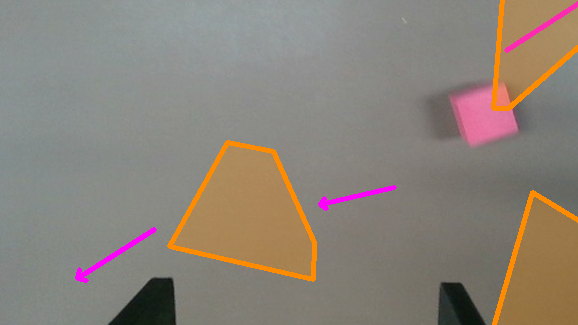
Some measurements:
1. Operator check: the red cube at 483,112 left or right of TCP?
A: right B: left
A: right
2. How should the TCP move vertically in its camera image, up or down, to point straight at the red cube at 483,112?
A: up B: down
A: up
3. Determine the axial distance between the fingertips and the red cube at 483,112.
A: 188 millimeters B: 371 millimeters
B: 371 millimeters
